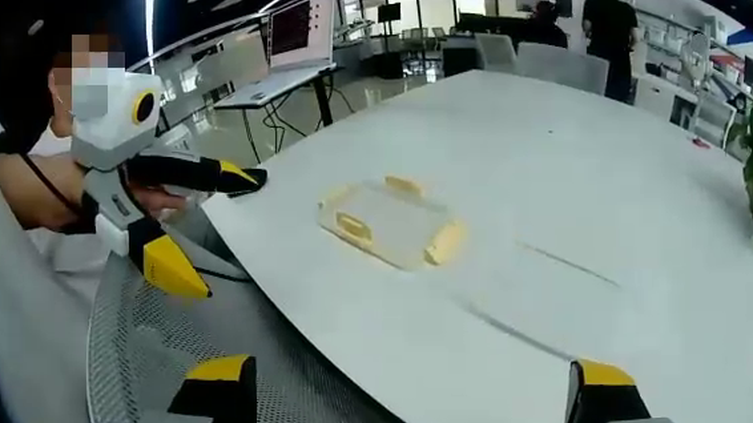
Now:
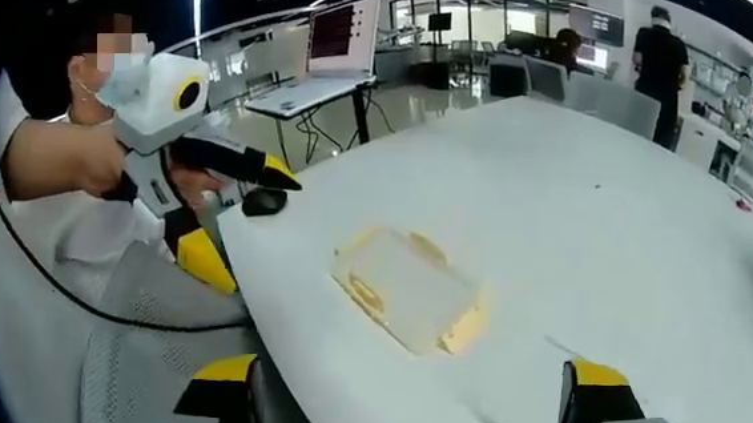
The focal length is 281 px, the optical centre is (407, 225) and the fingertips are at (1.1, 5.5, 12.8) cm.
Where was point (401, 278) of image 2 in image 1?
[382, 214]
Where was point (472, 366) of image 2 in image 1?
[459, 272]
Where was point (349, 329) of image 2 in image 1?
[340, 262]
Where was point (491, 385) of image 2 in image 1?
[480, 285]
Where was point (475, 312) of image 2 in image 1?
[453, 227]
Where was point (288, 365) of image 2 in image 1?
[289, 304]
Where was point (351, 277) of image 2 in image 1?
[338, 216]
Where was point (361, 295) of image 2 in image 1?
[349, 230]
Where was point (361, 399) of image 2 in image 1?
[361, 317]
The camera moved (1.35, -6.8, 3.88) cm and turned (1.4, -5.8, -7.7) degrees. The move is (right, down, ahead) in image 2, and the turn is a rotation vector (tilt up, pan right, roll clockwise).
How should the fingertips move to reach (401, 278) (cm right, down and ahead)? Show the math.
In image 1: (382, 214)
Lens distortion: small
With the camera's turn undone = (382, 214) rotated by (-1.4, 5.8, 7.7) degrees = (412, 220)
Parallax in y = 220 - 278 = -58 px
Pixels from centre = 220 - 225 = -5 px
Depth = (focal length · move down - pixels from centre · move ahead) / parallax = (281 · (-6.8) - (-5) · 3.88) / (-58) = (-1910.8 - (-19.4)) / (-58) = -1891.4 / (-58) = 32.6 cm
Right of the camera = (x - centre x) · depth / focal length = (401 - 407) · 32.6 / 281 = -0.7 cm
Down from the camera = (y - centre y) · depth / focal length = (278 - 225) · 32.6 / 281 = 6.1 cm
Offset = (right, down, depth) - fingertips = (-0.7, 6.1, 32.6) - (1.1, 5.5, 12.8) = (-1.8, 0.6, 19.8) cm
Between the fingers? no
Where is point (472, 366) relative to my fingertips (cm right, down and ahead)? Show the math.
In image 1: (459, 272)
Lens distortion: too large to triangulate
Estimated depth ≈ 23.5 cm
Right of the camera ≈ 6.2 cm
Down from the camera ≈ 13.2 cm
Offset = (right, down, depth) - fingertips = (6.2, 13.2, 23.5) - (1.1, 5.5, 12.8) = (5.1, 7.7, 10.7) cm
Between the fingers? no
